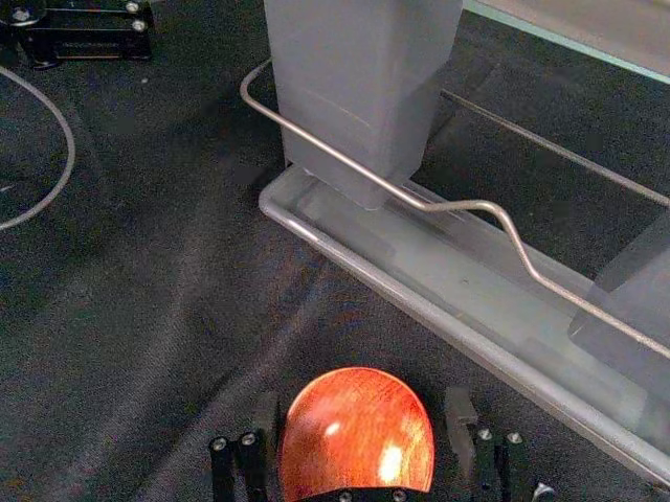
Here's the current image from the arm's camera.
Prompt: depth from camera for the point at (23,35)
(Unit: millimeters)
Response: 169 mm

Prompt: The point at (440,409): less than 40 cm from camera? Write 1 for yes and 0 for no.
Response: 1

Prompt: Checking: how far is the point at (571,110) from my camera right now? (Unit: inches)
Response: 11.8 in

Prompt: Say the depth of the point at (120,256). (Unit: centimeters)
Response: 23.0 cm

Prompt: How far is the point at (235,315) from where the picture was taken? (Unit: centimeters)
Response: 21.2 cm

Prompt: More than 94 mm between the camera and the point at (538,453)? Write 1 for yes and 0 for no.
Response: 1

